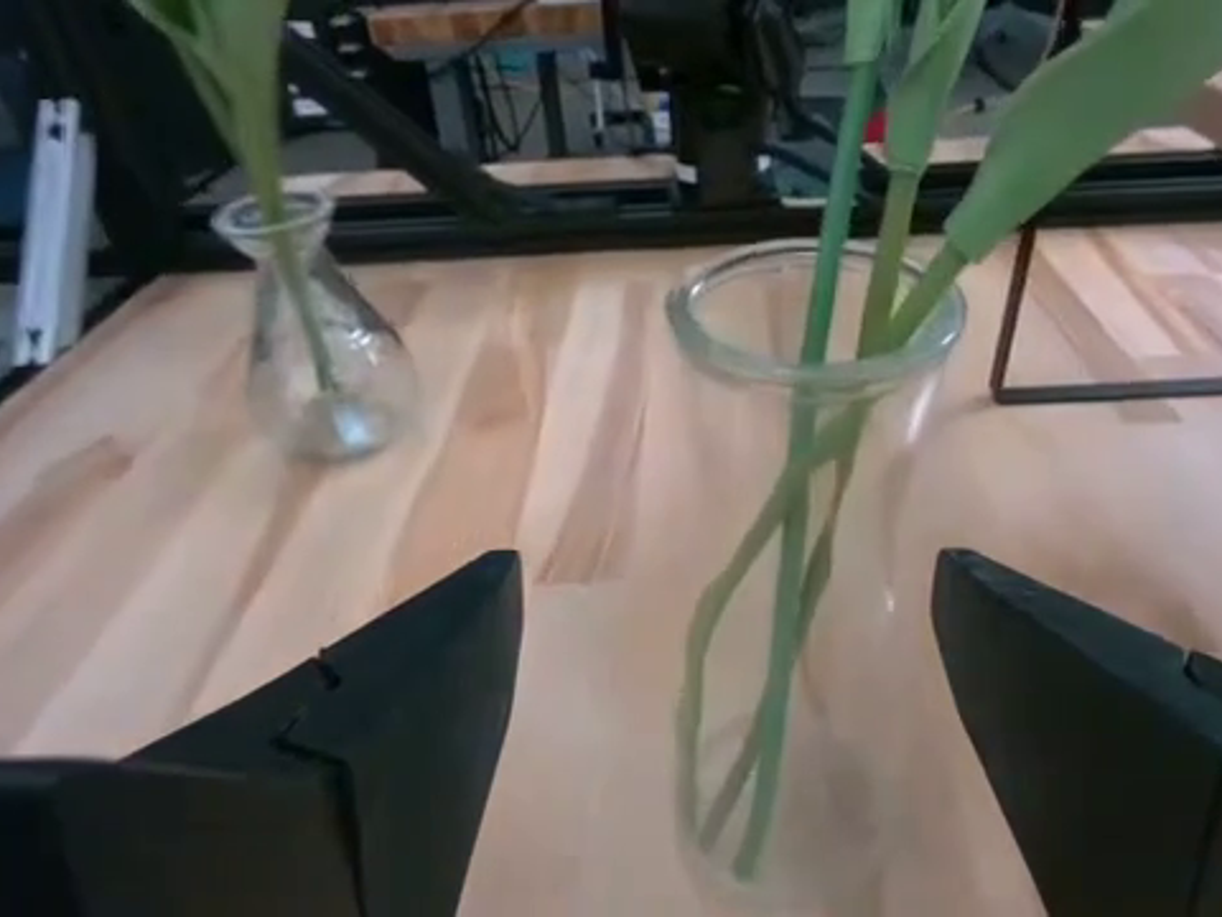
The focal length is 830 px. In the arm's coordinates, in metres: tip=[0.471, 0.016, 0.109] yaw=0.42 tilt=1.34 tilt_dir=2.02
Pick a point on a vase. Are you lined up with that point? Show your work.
Vase: at (332, 368)
Going straight down, the gripper lands: below the image
Offset right in the image ≈ -0.152 m
Offset up in the image ≈ 0.208 m
Image right, in the arm's axes = (cos(yaw), sin(yaw)) = (cos(0.42), sin(0.42)) = (0.913, 0.408)
Image up, in the arm's axes = (-sin(yaw), cos(yaw)) = (-0.408, 0.913)
Move = offset right × image right + offset up × image up = -0.152 × (0.913, 0.408) + 0.208 × (-0.408, 0.913) = (-0.224, 0.128) m
New position = tip + move = (0.471, 0.016) + (-0.224, 0.128) = (0.247, 0.144) m
Distance to move = √((-0.224)² + 0.128²) = 0.258 m
Lined up (within 0.02 m)? 0.258 ≥ 0.02, so no
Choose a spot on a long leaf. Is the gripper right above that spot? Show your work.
Long leaf: at (1118, 80)
Going straight down, the gripper lands: below the image
Offset right in the image ≈ 0.060 m
Offset up in the image ≈ 0.049 m
Image right, in the arm's axes = (cos(yaw), sin(yaw)) = (cos(0.42), sin(0.42)) = (0.913, 0.408)
Image up, in the arm's axes = (-sin(yaw), cos(yaw)) = (-0.408, 0.913)
Move = offset right × image right + offset up × image up = 0.060 × (0.913, 0.408) + 0.049 × (-0.408, 0.913) = (0.035, 0.069) m
New position = tip + move = (0.471, 0.016) + (0.035, 0.069) = (0.506, 0.085) m
Distance to move = √(0.035² + 0.069²) = 0.077 m
Lined up (within 0.02 m)? 0.077 ≥ 0.02, so no
